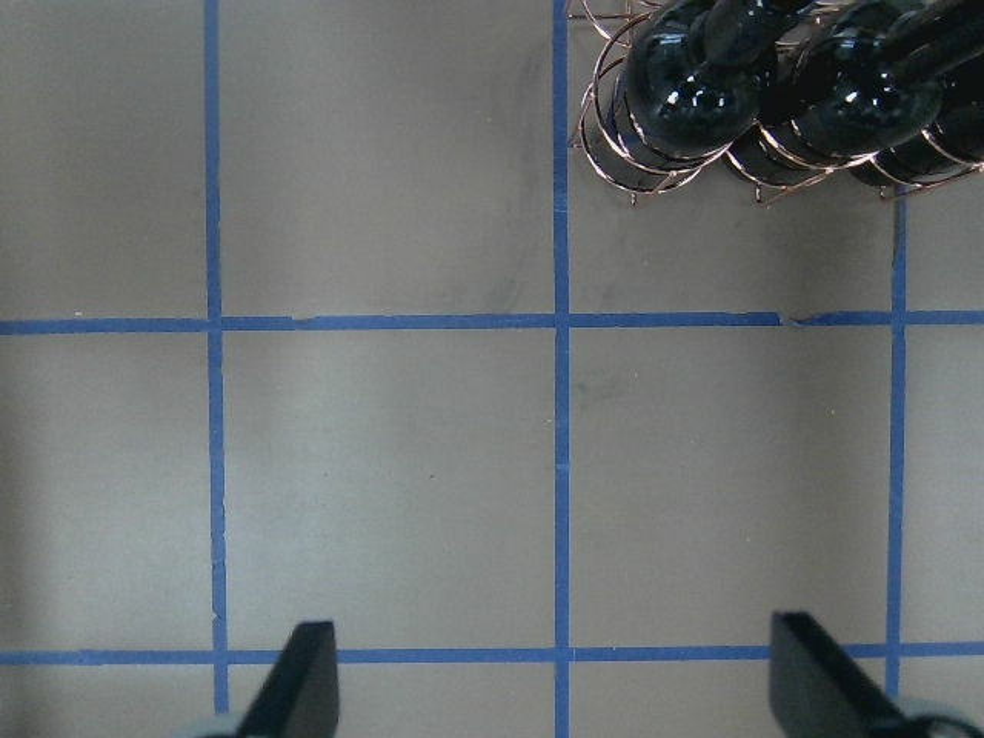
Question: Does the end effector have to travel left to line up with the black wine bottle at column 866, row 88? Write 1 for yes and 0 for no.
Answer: 0

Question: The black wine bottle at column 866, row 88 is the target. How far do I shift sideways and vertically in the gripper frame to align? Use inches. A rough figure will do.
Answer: right 6 in, up 7 in

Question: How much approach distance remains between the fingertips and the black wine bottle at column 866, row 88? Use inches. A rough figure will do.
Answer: 7 in

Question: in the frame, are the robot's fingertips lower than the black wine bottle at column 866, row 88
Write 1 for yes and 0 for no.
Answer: 1

